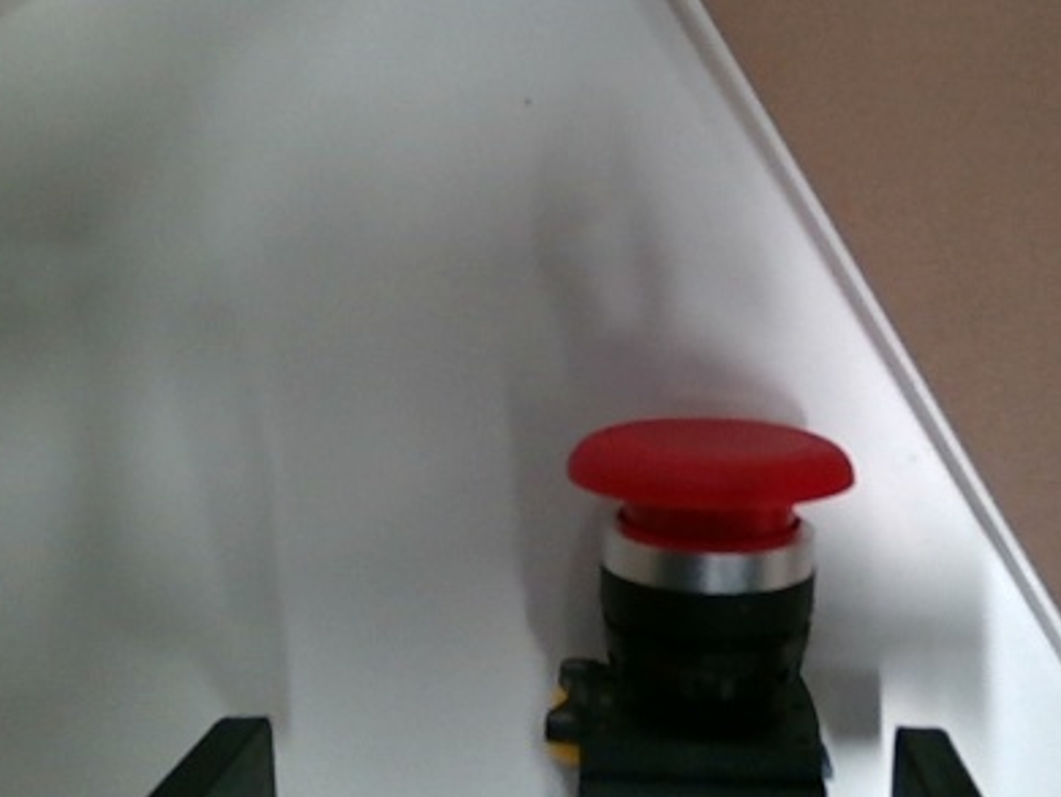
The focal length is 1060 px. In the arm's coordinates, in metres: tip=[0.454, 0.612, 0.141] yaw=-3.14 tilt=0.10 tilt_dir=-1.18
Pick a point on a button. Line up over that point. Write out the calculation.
Button: pixel (695, 722)
Going straight down, the gripper lands at: (592, 752)
Error right in the picture ≈ 0.016 m
Error up in the picture ≈ 0.014 m
Picture right, in the arm's axes = (cos(yaw), sin(yaw)) = (cos(-3.14), sin(-3.14)) = (-1.000, -0.002)
Picture up, in the arm's axes = (-sin(yaw), cos(yaw)) = (0.002, -1.000)
Move = error right × picture right + error up × picture up = 0.016 × (-1.000, -0.002) + 0.014 × (0.002, -1.000) = (-0.016, -0.014) m
New position = tip + move = (0.454, 0.612) + (-0.016, -0.014) = (0.438, 0.598) m
Length of the move = √((-0.016)² + (-0.014)²) = 0.021 m
Already lined up (within 0.02 m)? 0.021 ≥ 0.02, so no
